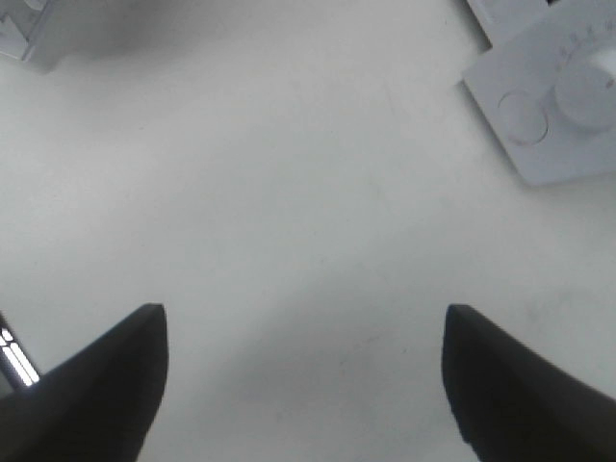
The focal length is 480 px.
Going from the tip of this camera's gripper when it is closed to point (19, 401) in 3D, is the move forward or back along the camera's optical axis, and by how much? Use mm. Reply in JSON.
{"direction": "back", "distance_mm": 47}

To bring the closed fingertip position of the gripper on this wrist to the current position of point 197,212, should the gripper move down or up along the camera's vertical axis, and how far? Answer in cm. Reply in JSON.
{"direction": "up", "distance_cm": 3.2}

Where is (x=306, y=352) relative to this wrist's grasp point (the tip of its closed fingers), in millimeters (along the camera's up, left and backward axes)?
(-54, 1, -174)

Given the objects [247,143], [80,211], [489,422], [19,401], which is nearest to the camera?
[19,401]

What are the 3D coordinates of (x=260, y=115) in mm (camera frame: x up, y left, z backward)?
(61, 30, -303)

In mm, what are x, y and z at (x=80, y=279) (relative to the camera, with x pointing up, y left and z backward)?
(-36, 125, -266)

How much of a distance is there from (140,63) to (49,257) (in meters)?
0.12

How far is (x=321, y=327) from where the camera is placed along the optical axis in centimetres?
29.8

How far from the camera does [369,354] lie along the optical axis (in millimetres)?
305

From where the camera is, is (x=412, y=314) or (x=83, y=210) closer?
(x=83, y=210)

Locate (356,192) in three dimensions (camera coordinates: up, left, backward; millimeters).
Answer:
(13, -32, -316)

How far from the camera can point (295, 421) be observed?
0.29 metres

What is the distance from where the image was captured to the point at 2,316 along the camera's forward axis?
0.26 metres

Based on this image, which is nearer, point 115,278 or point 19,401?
point 19,401

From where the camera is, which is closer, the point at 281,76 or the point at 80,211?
the point at 80,211

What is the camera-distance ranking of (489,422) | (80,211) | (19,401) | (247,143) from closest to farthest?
1. (19,401)
2. (489,422)
3. (80,211)
4. (247,143)

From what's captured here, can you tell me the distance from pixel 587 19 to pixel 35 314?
1.041 feet

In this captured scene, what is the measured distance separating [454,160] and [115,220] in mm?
226

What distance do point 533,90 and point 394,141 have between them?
89 millimetres

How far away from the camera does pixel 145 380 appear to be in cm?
10.2

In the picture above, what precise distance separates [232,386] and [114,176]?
0.454 feet

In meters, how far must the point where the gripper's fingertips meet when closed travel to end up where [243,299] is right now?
0.17

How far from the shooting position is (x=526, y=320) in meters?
0.34

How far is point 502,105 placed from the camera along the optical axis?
30.7 centimetres

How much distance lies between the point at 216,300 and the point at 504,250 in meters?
0.20

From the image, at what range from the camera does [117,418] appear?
0.295 ft

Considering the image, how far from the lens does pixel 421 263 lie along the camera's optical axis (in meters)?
0.32
